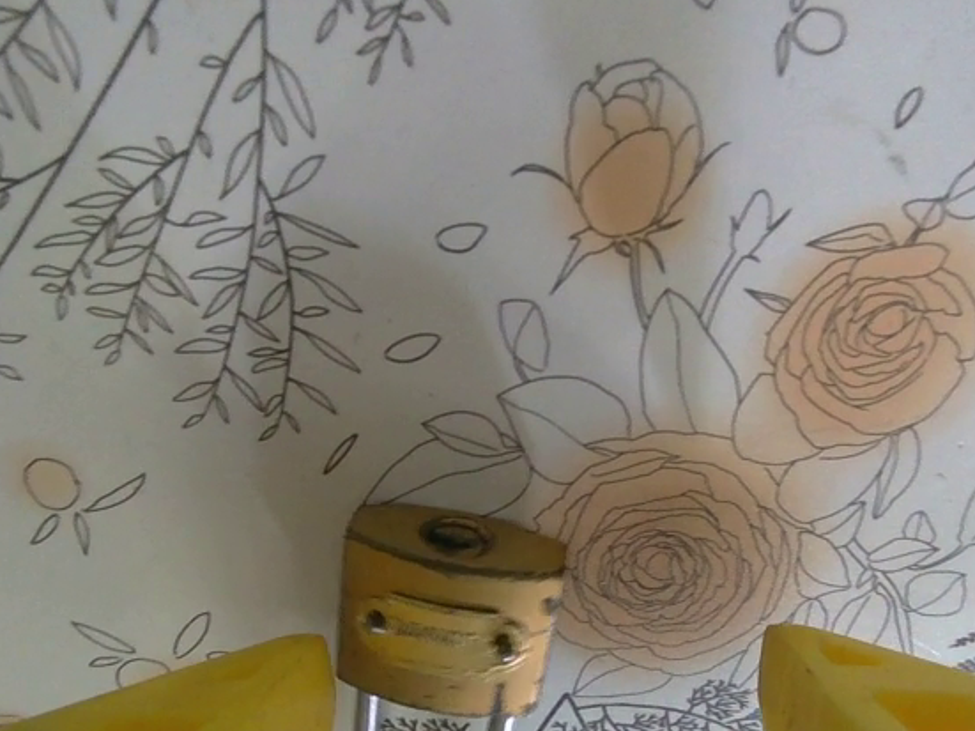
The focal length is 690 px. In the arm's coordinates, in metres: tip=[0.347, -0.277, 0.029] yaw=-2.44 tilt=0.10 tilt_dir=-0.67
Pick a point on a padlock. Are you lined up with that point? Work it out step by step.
Padlock: at (453, 606)
Where the gripper would land: (541, 664)
Offset right in the picture ≈ -0.011 m
Offset up in the picture ≈ 0.010 m
Picture right, in the arm's axes = (cos(yaw), sin(yaw)) = (cos(-2.44), sin(-2.44)) = (-0.764, -0.645)
Picture up, in the arm's axes = (-sin(yaw), cos(yaw)) = (0.645, -0.764)
Move = offset right × picture right + offset up × picture up = -0.011 × (-0.764, -0.645) + 0.010 × (0.645, -0.764) = (0.015, -0.001) m
New position = tip + move = (0.347, -0.277) + (0.015, -0.001) = (0.362, -0.278) m
Length of the move = √(0.015² + (-0.001)²) = 0.015 m
Lined up (within 0.02 m)? 0.015 < 0.02, so yes
